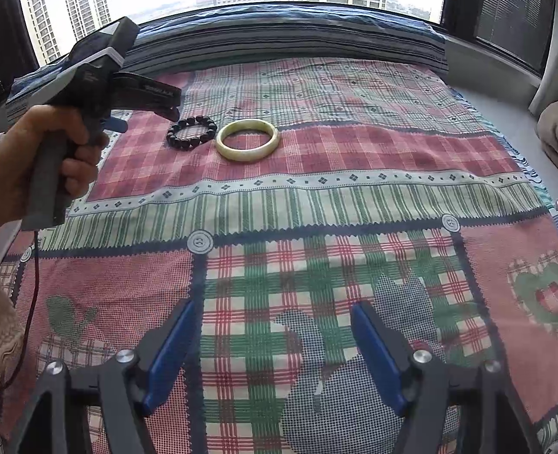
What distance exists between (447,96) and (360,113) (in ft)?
0.751

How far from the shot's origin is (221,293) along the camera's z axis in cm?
19.9

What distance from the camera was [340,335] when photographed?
7.04 inches

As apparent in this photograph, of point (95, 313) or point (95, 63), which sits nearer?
point (95, 63)

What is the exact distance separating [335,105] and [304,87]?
0.242 feet

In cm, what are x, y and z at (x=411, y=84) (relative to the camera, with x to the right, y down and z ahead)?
(26.6, -28.5, 42.8)

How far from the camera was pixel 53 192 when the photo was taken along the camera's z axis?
14.7 centimetres

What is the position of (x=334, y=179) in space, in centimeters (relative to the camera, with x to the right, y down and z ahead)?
(5.8, -5.0, 26.9)

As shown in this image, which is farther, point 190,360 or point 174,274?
point 174,274

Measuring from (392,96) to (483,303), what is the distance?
1.205 ft

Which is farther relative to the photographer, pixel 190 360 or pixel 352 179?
pixel 352 179

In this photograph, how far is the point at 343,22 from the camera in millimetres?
420

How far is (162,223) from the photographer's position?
0.241m

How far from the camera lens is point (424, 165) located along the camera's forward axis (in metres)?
0.283

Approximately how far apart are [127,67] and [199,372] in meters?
0.597

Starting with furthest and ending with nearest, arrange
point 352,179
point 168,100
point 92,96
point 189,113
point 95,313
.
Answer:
point 189,113, point 352,179, point 168,100, point 95,313, point 92,96

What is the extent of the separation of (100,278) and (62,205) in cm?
8.2

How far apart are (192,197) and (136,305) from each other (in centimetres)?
12.0

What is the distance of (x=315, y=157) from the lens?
289mm

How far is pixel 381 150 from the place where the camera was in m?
0.296

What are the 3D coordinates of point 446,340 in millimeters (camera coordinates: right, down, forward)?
(134, 89, 166)

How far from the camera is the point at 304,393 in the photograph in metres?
0.152

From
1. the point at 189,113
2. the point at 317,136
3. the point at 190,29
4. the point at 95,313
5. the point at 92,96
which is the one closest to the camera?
the point at 92,96
